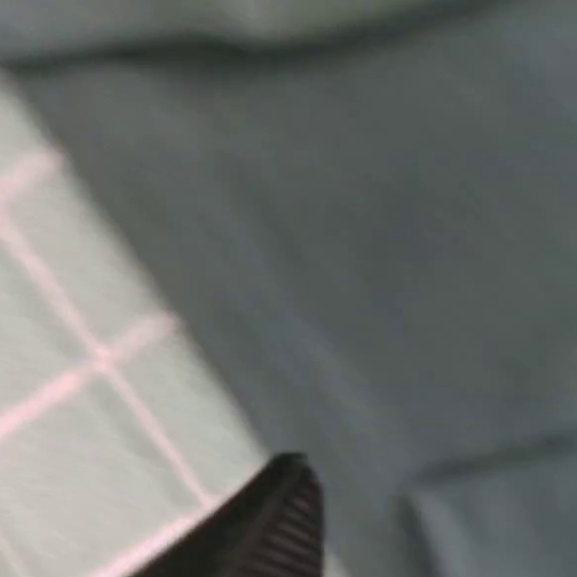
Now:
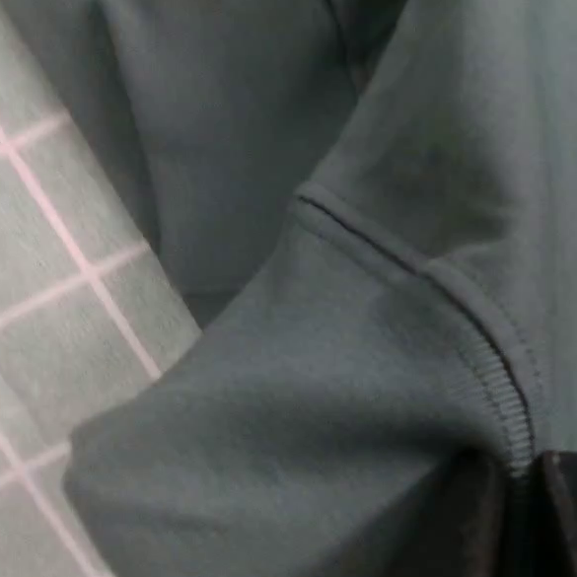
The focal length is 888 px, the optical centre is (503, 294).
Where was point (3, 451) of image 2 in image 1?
out of view
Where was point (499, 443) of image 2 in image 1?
moved
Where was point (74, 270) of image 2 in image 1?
out of view
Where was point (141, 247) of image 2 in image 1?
out of view
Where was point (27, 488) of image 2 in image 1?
out of view
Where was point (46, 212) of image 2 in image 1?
out of view
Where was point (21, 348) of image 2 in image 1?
out of view
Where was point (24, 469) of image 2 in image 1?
out of view
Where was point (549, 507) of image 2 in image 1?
on the gripper
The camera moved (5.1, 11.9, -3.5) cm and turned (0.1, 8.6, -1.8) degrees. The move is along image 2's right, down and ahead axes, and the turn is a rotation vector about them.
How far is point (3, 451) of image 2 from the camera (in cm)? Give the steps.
Match in image 1: out of view, so can't triangulate
Depth ~ 23.7 cm
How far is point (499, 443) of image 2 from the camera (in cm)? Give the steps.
Match in image 1: it moved, so can't triangulate
Depth ~ 10.3 cm
